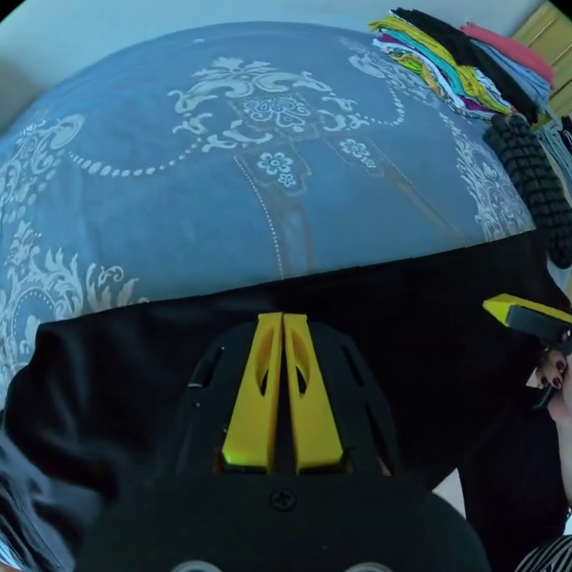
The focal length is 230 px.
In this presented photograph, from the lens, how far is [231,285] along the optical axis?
0.270 metres

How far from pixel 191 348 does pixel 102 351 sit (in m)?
0.096

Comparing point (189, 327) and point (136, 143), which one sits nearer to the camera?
point (189, 327)

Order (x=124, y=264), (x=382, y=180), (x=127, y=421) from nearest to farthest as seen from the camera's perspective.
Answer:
(x=127, y=421)
(x=124, y=264)
(x=382, y=180)

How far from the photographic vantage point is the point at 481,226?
38.8cm

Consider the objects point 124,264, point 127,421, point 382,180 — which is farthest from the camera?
point 382,180

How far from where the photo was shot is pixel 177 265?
266mm

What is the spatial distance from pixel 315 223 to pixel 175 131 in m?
0.289

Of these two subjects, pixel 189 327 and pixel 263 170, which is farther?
pixel 263 170

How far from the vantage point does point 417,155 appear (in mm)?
401

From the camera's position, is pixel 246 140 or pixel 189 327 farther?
pixel 246 140

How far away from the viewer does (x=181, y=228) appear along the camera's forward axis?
0.280 m

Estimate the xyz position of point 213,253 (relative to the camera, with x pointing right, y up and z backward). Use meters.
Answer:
(-0.087, 0.041, -0.277)

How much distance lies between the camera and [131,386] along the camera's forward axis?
0.178 metres

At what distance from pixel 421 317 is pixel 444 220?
21.3 centimetres

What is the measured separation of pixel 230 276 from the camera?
0.894 feet

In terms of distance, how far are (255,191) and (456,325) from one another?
34.4 centimetres

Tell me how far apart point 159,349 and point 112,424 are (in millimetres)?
93

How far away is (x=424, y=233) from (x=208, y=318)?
349 millimetres

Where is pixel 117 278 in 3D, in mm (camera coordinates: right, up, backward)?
(-212, 17, -250)

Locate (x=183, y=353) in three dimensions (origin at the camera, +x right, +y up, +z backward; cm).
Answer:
(-9.7, -6.2, -20.0)

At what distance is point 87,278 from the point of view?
0.244 m

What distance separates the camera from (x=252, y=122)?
0.350 meters
